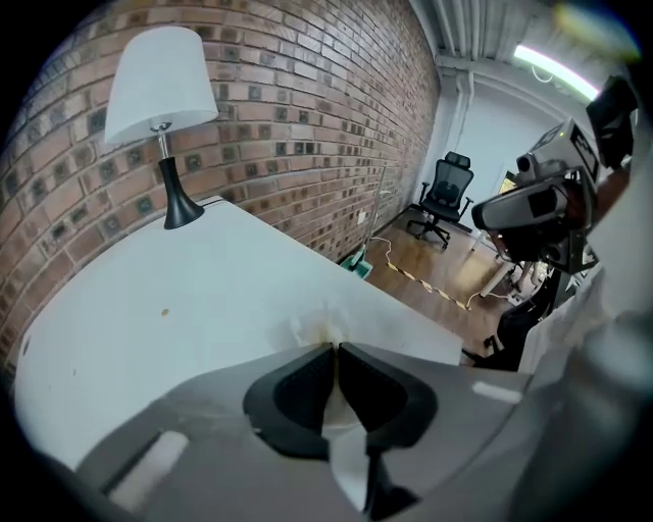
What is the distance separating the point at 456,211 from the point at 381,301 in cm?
230.2

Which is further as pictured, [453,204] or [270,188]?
[453,204]

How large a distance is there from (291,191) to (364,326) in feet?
2.002

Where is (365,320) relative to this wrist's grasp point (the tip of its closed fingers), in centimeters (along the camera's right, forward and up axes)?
(2.3, 2.4, 0.4)

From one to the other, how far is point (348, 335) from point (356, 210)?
1086mm

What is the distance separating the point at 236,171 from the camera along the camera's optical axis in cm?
38.0

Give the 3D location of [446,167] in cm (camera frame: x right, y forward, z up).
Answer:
(151.7, 154.8, 131.6)

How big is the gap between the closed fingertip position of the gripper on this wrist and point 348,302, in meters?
0.043

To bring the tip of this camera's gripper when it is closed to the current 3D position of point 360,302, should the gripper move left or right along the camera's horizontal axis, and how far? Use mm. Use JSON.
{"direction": "right", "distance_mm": 21}

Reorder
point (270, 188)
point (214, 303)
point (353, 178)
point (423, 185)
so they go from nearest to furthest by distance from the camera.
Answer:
1. point (214, 303)
2. point (270, 188)
3. point (353, 178)
4. point (423, 185)

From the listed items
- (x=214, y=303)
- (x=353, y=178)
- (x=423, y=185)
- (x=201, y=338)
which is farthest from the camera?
(x=423, y=185)

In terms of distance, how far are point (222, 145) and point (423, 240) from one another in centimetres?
215.4

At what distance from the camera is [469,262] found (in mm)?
1606

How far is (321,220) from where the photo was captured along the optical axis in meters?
0.832

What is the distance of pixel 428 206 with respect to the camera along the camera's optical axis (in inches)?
65.67

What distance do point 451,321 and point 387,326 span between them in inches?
51.24

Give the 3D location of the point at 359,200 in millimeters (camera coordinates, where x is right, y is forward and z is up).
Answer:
(204, 1055, 483)

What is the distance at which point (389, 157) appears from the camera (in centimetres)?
109.2

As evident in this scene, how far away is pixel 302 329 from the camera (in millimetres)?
129

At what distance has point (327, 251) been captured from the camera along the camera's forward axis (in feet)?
3.413

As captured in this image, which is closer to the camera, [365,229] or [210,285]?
[210,285]

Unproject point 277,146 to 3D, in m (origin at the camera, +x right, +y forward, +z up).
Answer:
(-0.186, 0.431, 0.413)

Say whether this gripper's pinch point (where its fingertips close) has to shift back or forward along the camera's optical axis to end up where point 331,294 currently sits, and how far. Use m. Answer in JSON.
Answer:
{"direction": "forward", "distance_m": 0.043}

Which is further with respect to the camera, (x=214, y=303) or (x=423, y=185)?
(x=423, y=185)

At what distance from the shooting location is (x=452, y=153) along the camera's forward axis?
145.1 cm

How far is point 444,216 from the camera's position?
5.144 ft

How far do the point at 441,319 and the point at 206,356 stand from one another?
1.360 m
